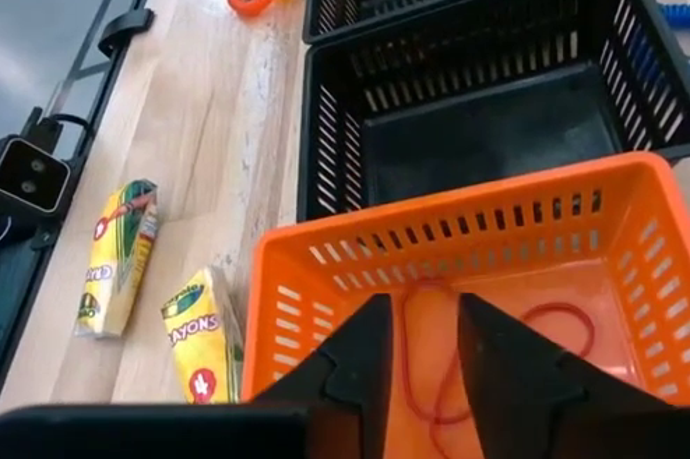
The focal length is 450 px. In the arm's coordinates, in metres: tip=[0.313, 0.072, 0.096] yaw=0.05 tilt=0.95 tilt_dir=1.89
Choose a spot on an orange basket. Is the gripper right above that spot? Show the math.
Orange basket: at (574, 233)
Spot straight below the gripper: (487, 390)
Gap right in the picture ≈ 0.045 m
Gap up in the picture ≈ 0.053 m
Picture right, in the arm's axes = (cos(yaw), sin(yaw)) = (cos(0.05), sin(0.05)) = (0.999, 0.050)
Picture up, in the arm's axes = (-sin(yaw), cos(yaw)) = (-0.050, 0.999)
Move = gap right × picture right + gap up × picture up = 0.045 × (0.999, 0.050) + 0.053 × (-0.050, 0.999) = (0.042, 0.055) m
Target = tip + move = (0.313, 0.072) + (0.042, 0.055) = (0.355, 0.127) m
Length of the move = √(0.042² + 0.055²) = 0.069 m
Lined up (within 0.02 m)? 0.069 ≥ 0.02, so no
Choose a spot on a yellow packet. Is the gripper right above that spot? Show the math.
Yellow packet: at (127, 223)
Spot straight below the gripper: (487, 390)
Gap right in the picture ≈ -0.195 m
Gap up in the picture ≈ 0.105 m
Picture right, in the arm's axes = (cos(yaw), sin(yaw)) = (cos(0.05), sin(0.05)) = (0.999, 0.050)
Picture up, in the arm's axes = (-sin(yaw), cos(yaw)) = (-0.050, 0.999)
Move = gap right × picture right + gap up × picture up = -0.195 × (0.999, 0.050) + 0.105 × (-0.050, 0.999) = (-0.200, 0.095) m
Target = tip + move = (0.313, 0.072) + (-0.200, 0.095) = (0.113, 0.167) m
Length of the move = √((-0.200)² + 0.095²) = 0.221 m
Lined up (within 0.02 m)? 0.221 ≥ 0.02, so no
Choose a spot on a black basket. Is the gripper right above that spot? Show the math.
Black basket: at (531, 80)
Spot straight below the gripper: (487, 390)
Gap right in the picture ≈ 0.045 m
Gap up in the picture ≈ 0.159 m
Picture right, in the arm's axes = (cos(yaw), sin(yaw)) = (cos(0.05), sin(0.05)) = (0.999, 0.050)
Picture up, in the arm's axes = (-sin(yaw), cos(yaw)) = (-0.050, 0.999)
Move = gap right × picture right + gap up × picture up = 0.045 × (0.999, 0.050) + 0.159 × (-0.050, 0.999) = (0.037, 0.161) m
Target = tip + move = (0.313, 0.072) + (0.037, 0.161) = (0.350, 0.233) m
Length of the move = √(0.037² + 0.161²) = 0.165 m
Lined up (within 0.02 m)? 0.165 ≥ 0.02, so no
